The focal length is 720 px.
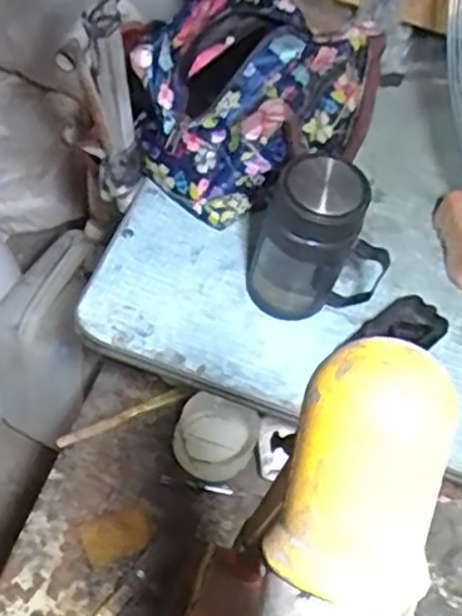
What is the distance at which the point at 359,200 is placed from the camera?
605 millimetres

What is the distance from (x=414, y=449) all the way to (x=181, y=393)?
1.921 ft

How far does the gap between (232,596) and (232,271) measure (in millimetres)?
324

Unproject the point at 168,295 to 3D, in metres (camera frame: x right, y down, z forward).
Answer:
(-0.060, -0.011, 0.697)

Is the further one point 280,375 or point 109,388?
point 109,388

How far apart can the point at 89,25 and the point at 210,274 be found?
9.48 inches

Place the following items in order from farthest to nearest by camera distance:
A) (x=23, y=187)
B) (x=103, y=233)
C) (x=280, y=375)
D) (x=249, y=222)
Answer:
(x=23, y=187) > (x=103, y=233) > (x=249, y=222) > (x=280, y=375)

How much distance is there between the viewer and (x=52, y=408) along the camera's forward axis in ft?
3.441

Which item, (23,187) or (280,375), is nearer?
(280,375)

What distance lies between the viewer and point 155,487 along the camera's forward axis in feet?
2.579

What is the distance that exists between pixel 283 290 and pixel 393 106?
30.1cm

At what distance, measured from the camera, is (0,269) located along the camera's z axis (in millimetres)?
989

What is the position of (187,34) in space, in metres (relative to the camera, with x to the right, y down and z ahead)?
(-0.045, -0.261, 0.746)

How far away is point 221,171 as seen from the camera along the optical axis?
0.709 metres

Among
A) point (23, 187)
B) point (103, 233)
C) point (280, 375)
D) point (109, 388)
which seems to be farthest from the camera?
point (23, 187)

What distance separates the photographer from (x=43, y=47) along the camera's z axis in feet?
4.152

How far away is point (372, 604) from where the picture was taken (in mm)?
262

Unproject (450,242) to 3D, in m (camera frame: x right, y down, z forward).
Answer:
(0.215, -0.061, 0.756)

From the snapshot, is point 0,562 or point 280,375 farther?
point 0,562

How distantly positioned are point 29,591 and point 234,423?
0.968 ft

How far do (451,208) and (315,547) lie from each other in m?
0.551

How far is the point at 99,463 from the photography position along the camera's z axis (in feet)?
2.571

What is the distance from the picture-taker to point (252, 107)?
671mm
